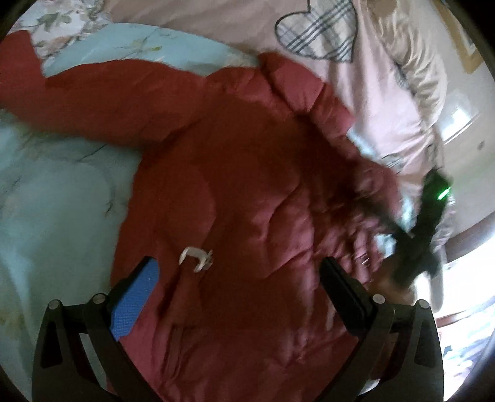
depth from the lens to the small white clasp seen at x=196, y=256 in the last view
~15.7 centimetres
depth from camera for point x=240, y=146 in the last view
~22.0 centimetres
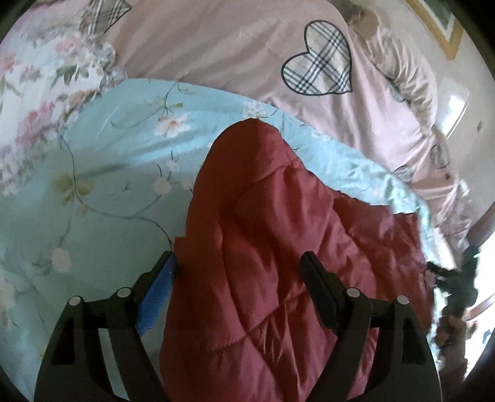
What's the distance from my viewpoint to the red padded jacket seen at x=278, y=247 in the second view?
~12.3 centimetres
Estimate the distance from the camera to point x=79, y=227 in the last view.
~17.2 centimetres
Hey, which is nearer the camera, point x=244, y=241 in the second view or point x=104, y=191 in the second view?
point x=244, y=241 in the second view
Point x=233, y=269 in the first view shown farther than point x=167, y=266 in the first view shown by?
~3.0 centimetres
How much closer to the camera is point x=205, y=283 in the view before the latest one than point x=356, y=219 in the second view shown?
6.5 centimetres
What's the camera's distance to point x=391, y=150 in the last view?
~48.5 centimetres
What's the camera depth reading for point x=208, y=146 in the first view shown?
~20.1 centimetres
